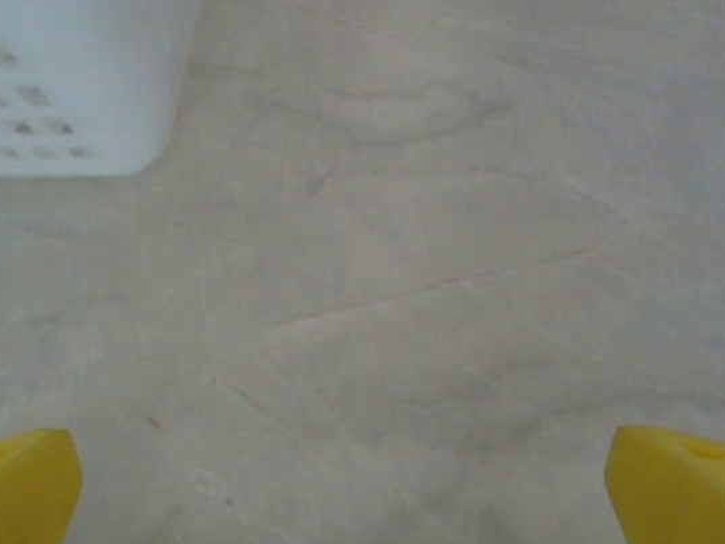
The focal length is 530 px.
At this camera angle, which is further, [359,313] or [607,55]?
[607,55]

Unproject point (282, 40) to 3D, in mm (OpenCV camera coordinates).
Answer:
(-33, -96, 215)

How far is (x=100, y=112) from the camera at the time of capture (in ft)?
0.454

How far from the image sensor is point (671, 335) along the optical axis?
0.153m

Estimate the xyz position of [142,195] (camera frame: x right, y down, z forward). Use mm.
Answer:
(-72, -25, 168)

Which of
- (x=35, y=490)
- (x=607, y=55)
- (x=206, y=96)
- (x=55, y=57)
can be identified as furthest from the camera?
(x=607, y=55)

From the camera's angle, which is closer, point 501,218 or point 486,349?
point 486,349

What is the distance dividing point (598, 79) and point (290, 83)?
0.124 m

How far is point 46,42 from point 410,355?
0.378ft

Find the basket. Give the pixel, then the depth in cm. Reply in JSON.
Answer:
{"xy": [50, 55], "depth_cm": 11.5}

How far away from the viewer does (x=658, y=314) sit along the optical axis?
15.7 centimetres

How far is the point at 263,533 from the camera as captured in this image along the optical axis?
0.119 metres

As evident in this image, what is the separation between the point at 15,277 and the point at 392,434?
0.117m

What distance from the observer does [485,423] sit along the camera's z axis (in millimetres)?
136

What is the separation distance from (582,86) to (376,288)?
127 millimetres

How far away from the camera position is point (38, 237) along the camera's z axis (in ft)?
0.515

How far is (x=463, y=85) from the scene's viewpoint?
0.680ft

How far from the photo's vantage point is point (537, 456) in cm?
13.3
